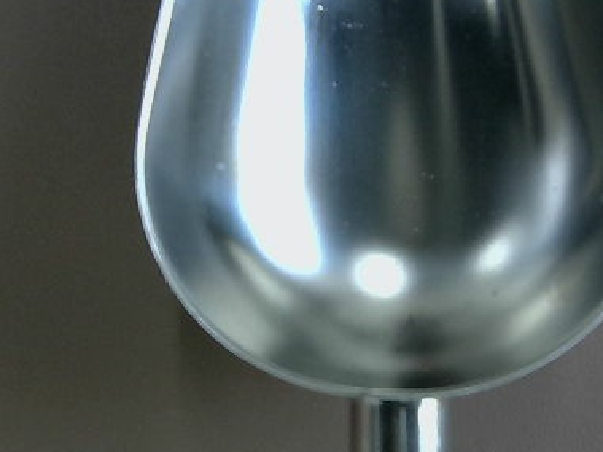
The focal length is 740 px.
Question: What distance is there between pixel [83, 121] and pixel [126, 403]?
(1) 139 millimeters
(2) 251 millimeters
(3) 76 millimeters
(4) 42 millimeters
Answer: 3

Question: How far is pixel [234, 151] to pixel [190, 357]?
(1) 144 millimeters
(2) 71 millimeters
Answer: 2

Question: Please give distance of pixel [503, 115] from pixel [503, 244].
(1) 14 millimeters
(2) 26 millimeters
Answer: 2

